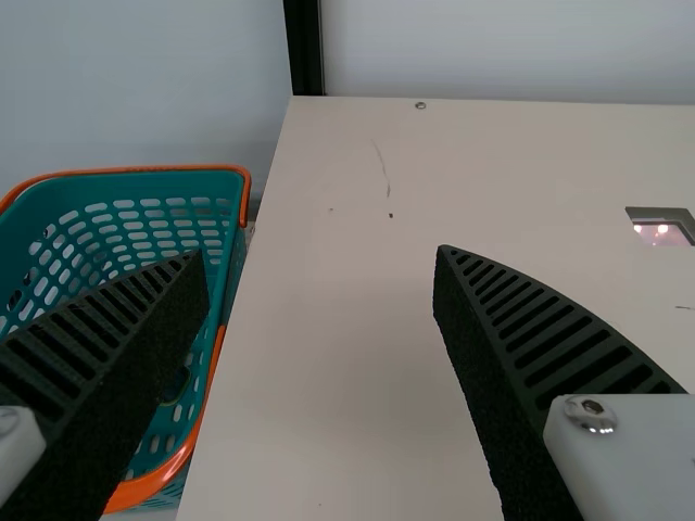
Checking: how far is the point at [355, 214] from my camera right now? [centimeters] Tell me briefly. Close to 40.8 centimeters.
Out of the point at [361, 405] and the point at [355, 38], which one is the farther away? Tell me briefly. The farther one is the point at [355, 38].
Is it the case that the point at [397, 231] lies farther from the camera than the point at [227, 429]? yes
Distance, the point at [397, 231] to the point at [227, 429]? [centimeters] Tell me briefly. 21.9 centimeters or so.
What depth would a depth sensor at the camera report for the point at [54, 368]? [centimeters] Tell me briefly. The camera is 8.1 centimeters from the point at [54, 368].
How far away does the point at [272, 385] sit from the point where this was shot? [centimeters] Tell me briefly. That's 29.6 centimeters.
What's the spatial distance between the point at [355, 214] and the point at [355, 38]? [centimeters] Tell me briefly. Best guess: 26.7 centimeters.
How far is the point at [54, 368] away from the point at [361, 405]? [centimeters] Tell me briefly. It comes to 23.1 centimeters.
